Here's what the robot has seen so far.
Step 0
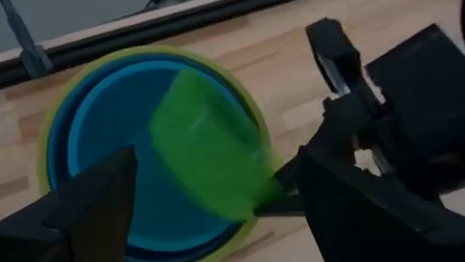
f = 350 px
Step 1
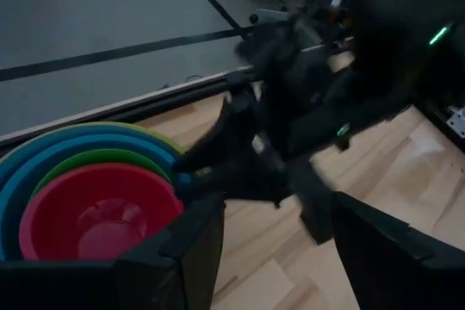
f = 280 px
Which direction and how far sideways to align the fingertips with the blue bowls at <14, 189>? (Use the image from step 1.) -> 19.7 centimetres left
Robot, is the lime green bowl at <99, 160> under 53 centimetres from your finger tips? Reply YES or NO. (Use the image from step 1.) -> YES
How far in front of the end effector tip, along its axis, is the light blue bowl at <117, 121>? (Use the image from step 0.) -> 17.1 centimetres
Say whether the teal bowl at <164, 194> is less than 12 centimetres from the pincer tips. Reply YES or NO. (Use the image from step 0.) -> NO
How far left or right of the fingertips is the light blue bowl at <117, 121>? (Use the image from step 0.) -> 7.1 centimetres left
